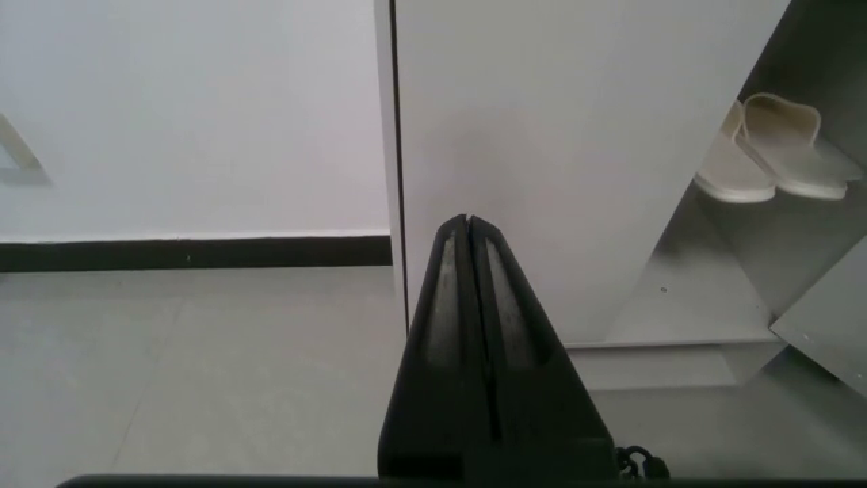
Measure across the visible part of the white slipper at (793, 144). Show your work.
Actual size ≈ 16.3 cm
Opposite edges: (749, 97), (842, 197)
Apparent size = √((842 − 749)² + (197 − 97)²) = 137 px
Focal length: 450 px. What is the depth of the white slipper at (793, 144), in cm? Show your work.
Depth = focal length × actual size ÷ apparent size = 450 × 16.3 ÷ 137 = 53.5 cm
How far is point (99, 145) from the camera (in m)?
0.723
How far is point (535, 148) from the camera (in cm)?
37.8
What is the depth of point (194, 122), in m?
0.698
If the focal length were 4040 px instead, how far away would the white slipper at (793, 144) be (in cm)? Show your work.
Depth = focal length × actual size ÷ apparent size = 4040 × 16.3 ÷ 137 = 480.7 cm
